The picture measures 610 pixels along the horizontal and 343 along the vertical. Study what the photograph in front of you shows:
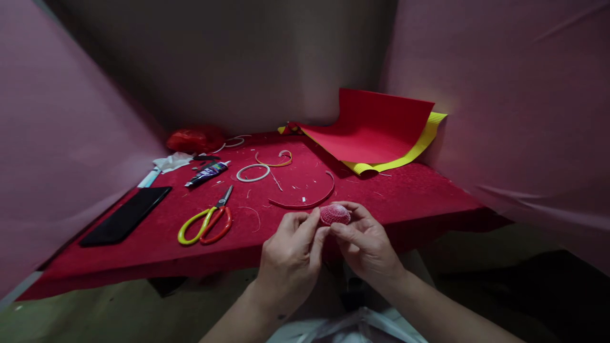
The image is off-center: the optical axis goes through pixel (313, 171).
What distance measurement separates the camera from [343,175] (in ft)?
1.238

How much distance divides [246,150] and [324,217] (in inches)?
17.66

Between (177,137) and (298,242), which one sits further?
(177,137)

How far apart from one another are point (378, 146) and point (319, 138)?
0.203 metres

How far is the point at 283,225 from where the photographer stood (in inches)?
6.99

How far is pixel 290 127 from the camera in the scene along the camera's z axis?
623mm

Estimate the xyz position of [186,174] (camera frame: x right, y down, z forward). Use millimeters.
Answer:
(-365, 11, 436)

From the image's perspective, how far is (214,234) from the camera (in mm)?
267

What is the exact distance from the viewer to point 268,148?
526 mm

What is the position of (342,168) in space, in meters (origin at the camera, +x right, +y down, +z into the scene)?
(0.079, -0.010, 0.401)

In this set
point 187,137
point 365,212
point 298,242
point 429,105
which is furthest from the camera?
point 187,137

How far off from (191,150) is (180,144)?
0.152ft

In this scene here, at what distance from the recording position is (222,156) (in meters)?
0.498

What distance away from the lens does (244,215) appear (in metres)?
0.300

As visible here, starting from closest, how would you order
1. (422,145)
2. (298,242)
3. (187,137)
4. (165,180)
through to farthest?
(298,242)
(422,145)
(165,180)
(187,137)

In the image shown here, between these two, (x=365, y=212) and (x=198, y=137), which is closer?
(x=365, y=212)

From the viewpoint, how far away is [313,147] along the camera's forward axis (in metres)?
0.517

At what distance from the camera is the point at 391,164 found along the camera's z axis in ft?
1.293

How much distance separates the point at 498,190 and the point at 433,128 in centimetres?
19.4

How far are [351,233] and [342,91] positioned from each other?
60.2cm

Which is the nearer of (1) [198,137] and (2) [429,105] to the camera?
(2) [429,105]

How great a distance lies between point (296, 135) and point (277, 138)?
0.245 ft

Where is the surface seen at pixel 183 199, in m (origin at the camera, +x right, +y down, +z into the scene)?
(-0.301, 0.089, 0.352)
